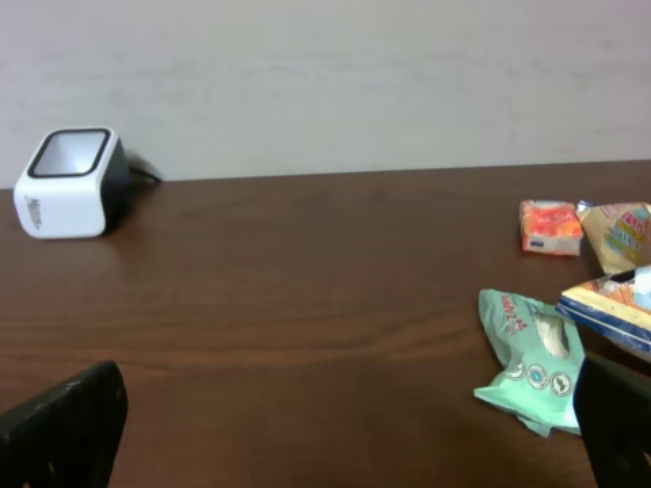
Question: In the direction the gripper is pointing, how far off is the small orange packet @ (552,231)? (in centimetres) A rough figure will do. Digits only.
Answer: 33

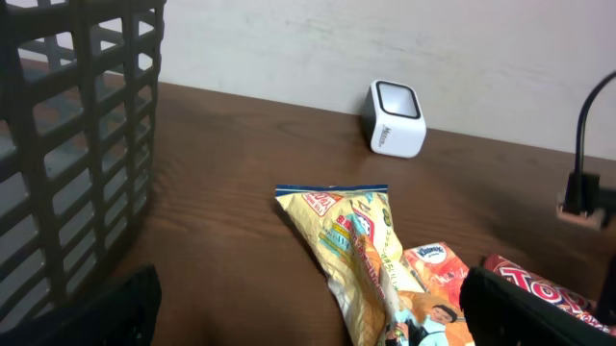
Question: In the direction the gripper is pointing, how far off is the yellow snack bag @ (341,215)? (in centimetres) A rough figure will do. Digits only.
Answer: 17

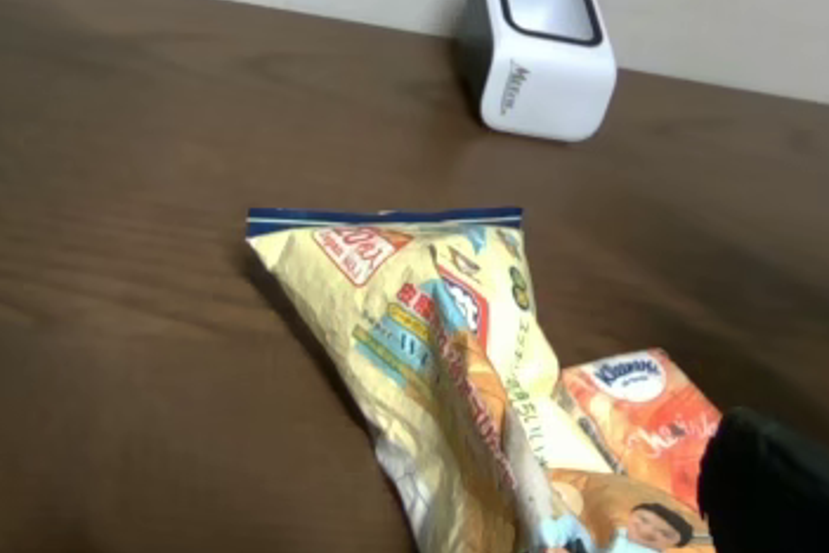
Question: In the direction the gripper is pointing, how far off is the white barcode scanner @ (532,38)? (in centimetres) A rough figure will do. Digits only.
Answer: 42

